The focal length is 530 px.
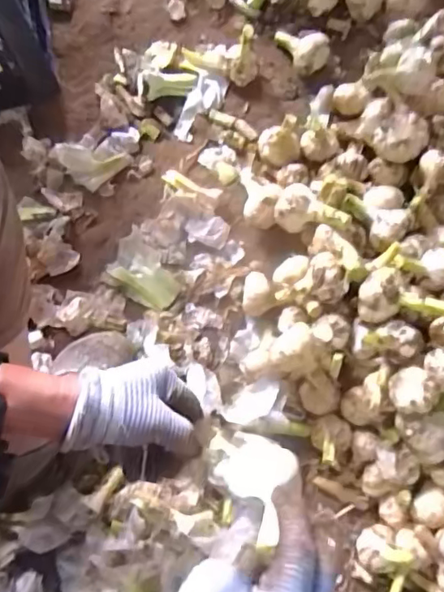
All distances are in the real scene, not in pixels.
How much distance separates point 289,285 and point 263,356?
0.297 ft

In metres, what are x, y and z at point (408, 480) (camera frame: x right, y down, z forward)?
(0.205, 0.208, 0.599)

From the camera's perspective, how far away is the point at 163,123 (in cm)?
76.7

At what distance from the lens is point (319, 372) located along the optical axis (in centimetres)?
63.1

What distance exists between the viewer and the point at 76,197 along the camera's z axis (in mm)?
729

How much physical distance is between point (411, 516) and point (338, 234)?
33.4 centimetres

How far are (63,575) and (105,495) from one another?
0.110 meters

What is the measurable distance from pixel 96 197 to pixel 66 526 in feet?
1.410

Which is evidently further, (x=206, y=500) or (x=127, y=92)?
(x=127, y=92)

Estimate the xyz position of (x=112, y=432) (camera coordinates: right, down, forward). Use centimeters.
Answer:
(-7.8, 9.6, 36.4)

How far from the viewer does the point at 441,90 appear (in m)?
0.741

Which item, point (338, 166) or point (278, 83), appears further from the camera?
point (278, 83)

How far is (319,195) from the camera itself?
27.45 inches

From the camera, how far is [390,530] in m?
0.629

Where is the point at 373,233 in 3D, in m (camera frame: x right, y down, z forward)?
(0.180, -0.074, 0.659)

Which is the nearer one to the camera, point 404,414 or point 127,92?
point 404,414

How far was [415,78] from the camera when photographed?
67.8 cm

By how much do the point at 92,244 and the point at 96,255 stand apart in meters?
0.017

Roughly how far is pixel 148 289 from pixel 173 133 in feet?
0.764

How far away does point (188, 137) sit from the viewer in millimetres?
764

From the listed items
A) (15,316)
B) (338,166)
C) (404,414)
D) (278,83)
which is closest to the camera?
(15,316)

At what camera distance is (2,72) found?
2.283 ft

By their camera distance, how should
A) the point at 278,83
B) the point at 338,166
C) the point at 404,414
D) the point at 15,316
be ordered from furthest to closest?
1. the point at 278,83
2. the point at 338,166
3. the point at 404,414
4. the point at 15,316
